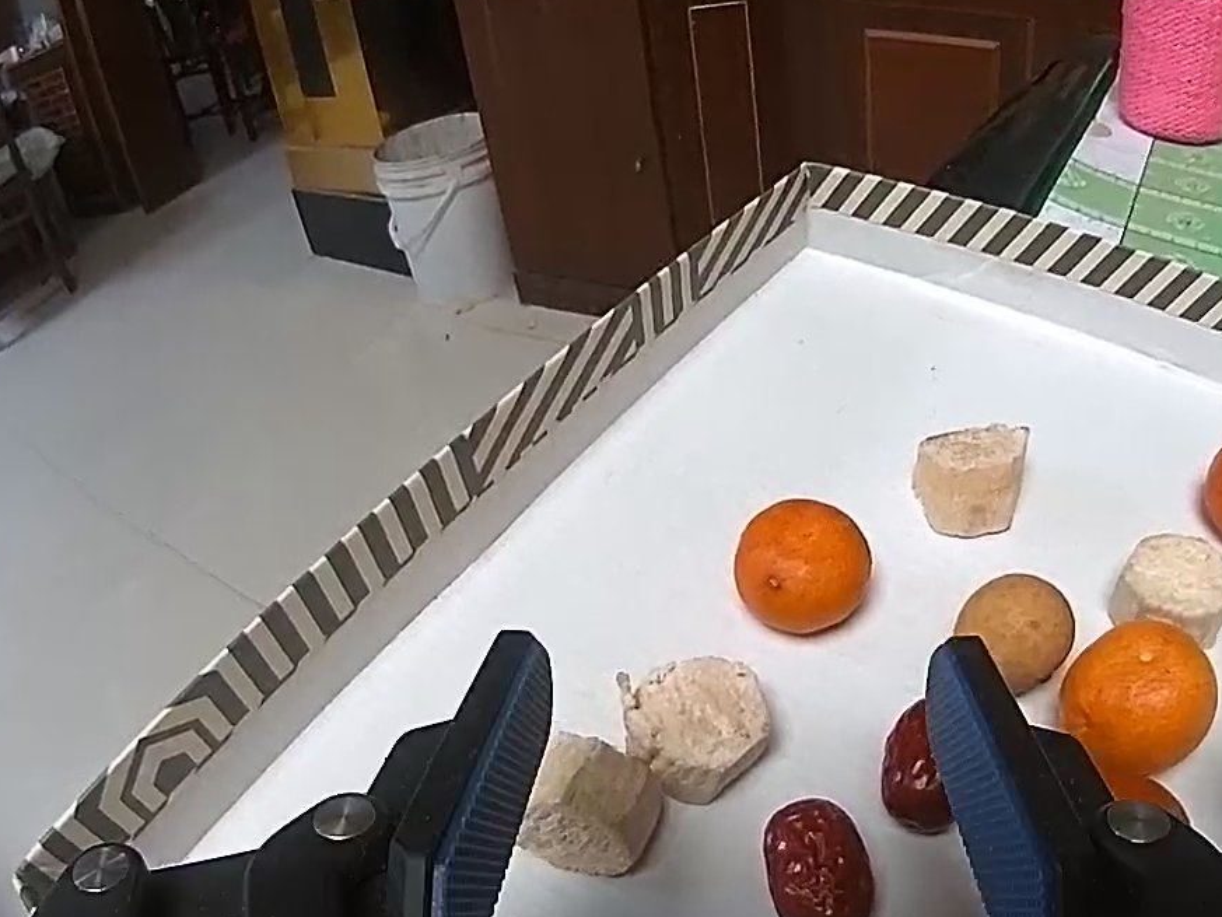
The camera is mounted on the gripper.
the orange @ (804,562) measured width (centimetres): 3.0
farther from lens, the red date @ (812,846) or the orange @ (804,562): orange
